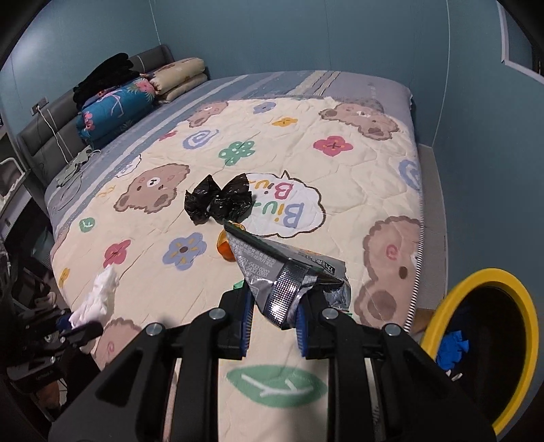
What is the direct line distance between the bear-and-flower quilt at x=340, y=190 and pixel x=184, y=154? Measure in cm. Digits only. 44.9
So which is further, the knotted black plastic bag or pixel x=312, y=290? knotted black plastic bag
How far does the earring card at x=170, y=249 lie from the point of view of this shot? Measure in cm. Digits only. can't see any earring card
